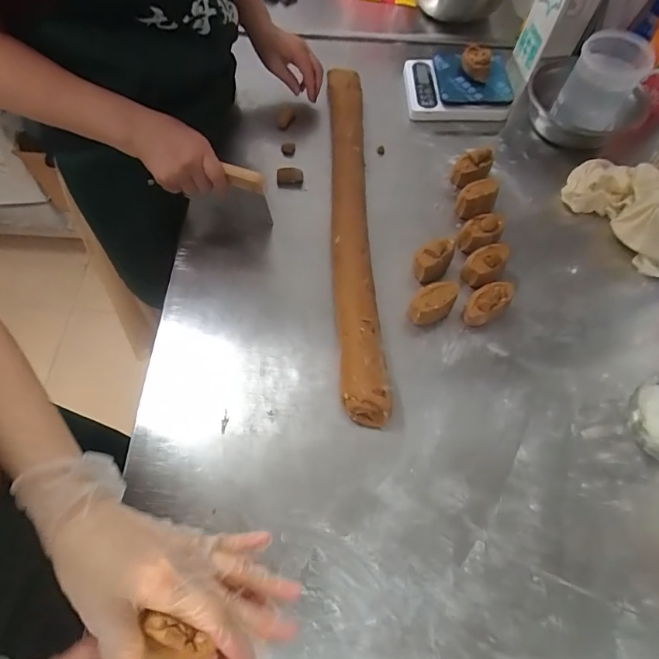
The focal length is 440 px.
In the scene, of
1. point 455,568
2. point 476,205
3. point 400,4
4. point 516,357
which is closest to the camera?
point 455,568

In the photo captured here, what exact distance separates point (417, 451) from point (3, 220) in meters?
1.654

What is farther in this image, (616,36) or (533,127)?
(533,127)

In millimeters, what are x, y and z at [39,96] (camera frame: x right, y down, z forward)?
(-322, -257, 475)

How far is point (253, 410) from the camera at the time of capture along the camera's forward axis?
526 mm

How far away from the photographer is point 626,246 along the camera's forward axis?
0.660m

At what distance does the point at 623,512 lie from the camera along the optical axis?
0.495 meters

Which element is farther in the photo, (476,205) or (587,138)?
(587,138)

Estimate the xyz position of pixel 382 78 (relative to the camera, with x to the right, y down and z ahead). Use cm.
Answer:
(9.4, -45.2, 80.8)

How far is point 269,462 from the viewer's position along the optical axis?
1.649 ft

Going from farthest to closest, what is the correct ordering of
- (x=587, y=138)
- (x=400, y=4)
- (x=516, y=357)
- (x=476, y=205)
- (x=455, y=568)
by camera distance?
(x=400, y=4) > (x=587, y=138) > (x=476, y=205) > (x=516, y=357) > (x=455, y=568)

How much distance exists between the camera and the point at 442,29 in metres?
0.907

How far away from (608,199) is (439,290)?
0.332 metres

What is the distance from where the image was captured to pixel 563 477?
0.510 metres

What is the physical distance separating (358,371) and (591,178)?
49.1 centimetres

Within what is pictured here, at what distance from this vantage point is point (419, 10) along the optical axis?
92.2 centimetres

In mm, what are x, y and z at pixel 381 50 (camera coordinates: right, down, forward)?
(102, -562, 902)

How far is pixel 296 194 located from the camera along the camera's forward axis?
0.694 m

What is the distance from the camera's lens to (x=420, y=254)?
1.982ft

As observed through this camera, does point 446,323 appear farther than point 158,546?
Yes

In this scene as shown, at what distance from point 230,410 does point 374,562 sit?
235 mm

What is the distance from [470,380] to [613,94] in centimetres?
48.4

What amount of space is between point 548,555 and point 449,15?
0.973 meters
